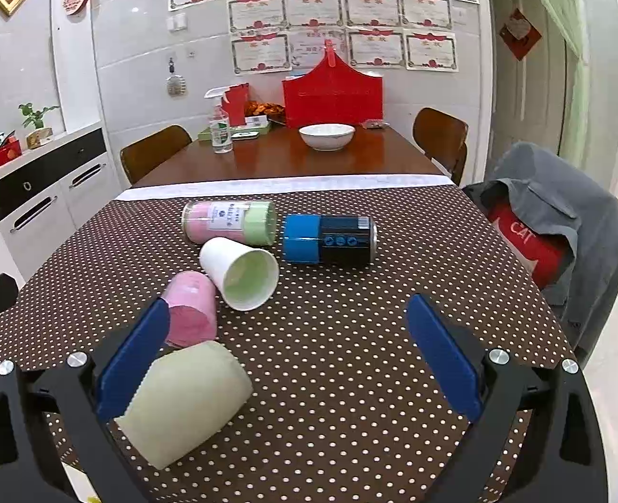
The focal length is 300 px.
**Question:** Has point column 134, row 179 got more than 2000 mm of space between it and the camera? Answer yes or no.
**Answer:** no

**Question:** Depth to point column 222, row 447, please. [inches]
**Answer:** about 7.9 in

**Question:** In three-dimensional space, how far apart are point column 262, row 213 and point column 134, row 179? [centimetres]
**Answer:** about 69.0 cm

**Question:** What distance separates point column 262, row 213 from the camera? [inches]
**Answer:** about 16.1 in

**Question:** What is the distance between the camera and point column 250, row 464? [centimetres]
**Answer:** about 18.9 cm

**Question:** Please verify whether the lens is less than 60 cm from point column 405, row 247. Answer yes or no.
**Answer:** yes

